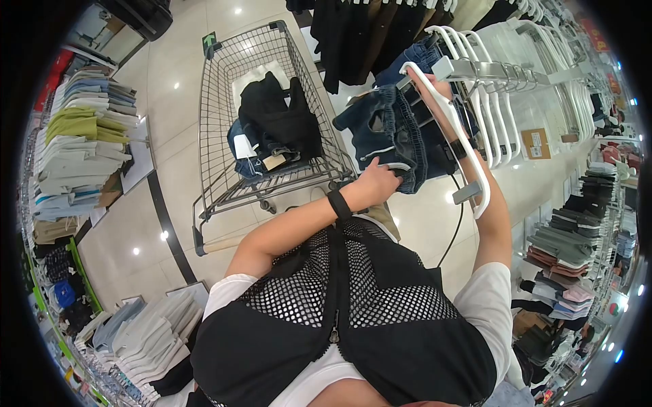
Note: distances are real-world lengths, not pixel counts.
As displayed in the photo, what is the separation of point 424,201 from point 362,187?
1.143 metres

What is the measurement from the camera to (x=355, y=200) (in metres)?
0.400

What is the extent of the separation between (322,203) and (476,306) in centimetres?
32.6

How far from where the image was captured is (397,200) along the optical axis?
4.618 feet

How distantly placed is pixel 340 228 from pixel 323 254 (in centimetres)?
10.0

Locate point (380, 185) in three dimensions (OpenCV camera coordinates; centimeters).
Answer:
(9.4, -5.0, 42.0)

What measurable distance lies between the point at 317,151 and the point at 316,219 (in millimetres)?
501

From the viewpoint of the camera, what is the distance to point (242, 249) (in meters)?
0.360

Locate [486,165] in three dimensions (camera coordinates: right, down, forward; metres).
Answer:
(0.292, -0.085, 0.318)

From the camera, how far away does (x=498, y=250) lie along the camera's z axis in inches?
11.35

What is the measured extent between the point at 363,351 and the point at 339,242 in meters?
0.228

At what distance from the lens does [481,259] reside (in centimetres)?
30.7

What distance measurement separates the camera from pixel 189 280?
1396mm

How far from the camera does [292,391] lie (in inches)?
5.27

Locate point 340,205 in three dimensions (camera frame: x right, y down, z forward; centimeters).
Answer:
(1.1, -0.9, 39.9)

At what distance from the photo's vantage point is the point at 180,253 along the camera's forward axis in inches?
54.03

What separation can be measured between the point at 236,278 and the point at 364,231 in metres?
0.271

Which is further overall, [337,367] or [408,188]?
[408,188]

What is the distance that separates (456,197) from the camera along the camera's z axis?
1.021 ft
